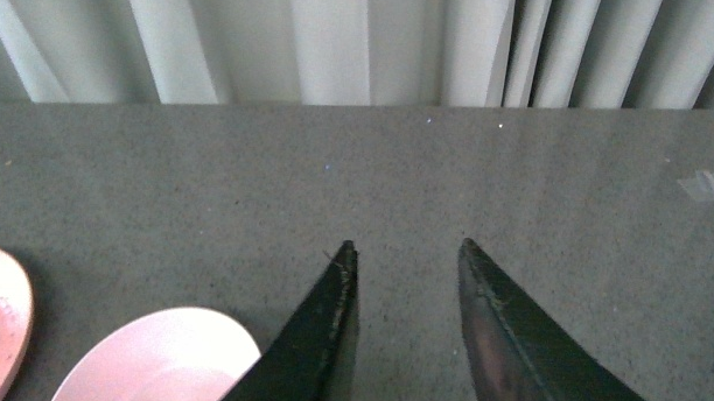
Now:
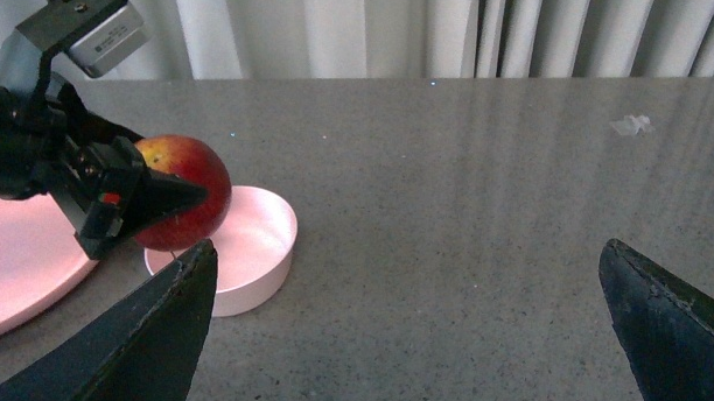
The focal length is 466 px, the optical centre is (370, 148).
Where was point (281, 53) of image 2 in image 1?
[266, 72]
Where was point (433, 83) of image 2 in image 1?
[451, 114]
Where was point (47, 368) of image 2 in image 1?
on the gripper
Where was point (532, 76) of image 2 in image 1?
[572, 106]
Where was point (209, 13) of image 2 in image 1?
[174, 27]
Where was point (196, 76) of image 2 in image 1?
[163, 99]
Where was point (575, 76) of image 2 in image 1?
[624, 106]
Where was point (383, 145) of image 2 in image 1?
[389, 211]
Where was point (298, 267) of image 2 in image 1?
out of view
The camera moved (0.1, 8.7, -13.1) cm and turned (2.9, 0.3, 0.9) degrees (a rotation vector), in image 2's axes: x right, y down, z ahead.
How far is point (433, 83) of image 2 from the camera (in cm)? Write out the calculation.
Same point in image 1: (451, 114)
Lens distortion: small
Corrected for the turn = (451, 114) rotated by (-2.9, -0.3, -0.9) degrees = (448, 136)
Parallax in y = 136 - 83 = 53 px
Pixels from centre = 136 - 148 = -12 px
Depth = (focal length · move down - pixels from centre · move ahead) / parallax = (466 · 8.7 - (-12) · (-13.1)) / 53 = (4054.2 - 157.2) / 53 = 3897 / 53 = 73.5 cm
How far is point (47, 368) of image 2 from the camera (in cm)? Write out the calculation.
Same point in image 1: it moves with the camera, so can't triangulate
Estimated depth ≈ 6.4 cm
